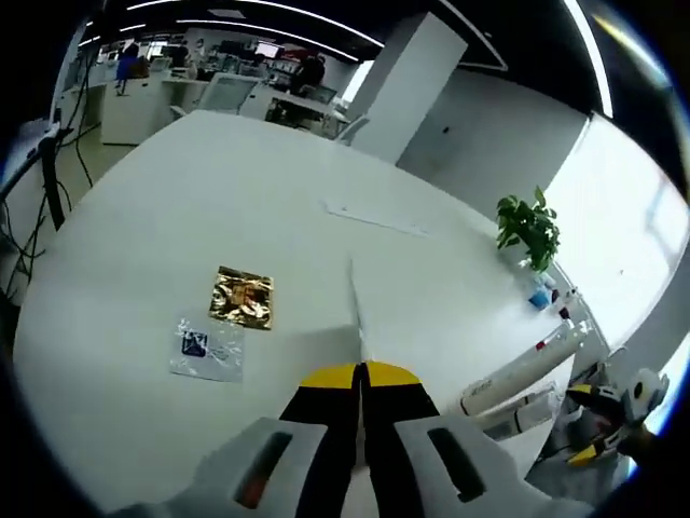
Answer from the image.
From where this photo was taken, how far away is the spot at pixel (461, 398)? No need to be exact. about 20 centimeters
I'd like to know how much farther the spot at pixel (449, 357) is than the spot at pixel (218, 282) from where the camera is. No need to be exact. about 7 centimeters
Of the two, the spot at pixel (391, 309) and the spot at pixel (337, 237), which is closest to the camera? the spot at pixel (391, 309)
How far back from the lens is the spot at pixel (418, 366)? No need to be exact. about 25 centimeters
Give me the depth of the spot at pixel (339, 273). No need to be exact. about 31 centimeters
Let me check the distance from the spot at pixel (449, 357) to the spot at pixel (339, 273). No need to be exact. about 20 centimeters
